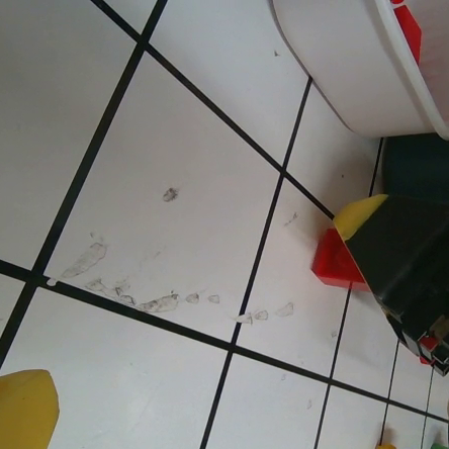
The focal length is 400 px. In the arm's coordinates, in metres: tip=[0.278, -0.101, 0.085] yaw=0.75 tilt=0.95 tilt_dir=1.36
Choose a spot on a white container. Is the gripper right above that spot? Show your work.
White container: at (348, 42)
Where the gripper would land: (92, 342)
Error right in the image ≈ 0.110 m
Error up in the image ≈ 0.138 m
Image right, in the arm's axes = (cos(yaw), sin(yaw)) = (cos(0.75), sin(0.75)) = (0.732, 0.682)
Image up, in the arm's axes = (-sin(yaw), cos(yaw)) = (-0.682, 0.732)
Move = error right × image right + error up × image up = 0.110 × (0.732, 0.682) + 0.138 × (-0.682, 0.732) = (-0.014, 0.176) m
New position = tip + move = (0.278, -0.101) + (-0.014, 0.176) = (0.264, 0.075) m
Distance to move = √((-0.014)² + 0.176²) = 0.177 m
Lined up (within 0.02 m)? 0.177 ≥ 0.02, so no
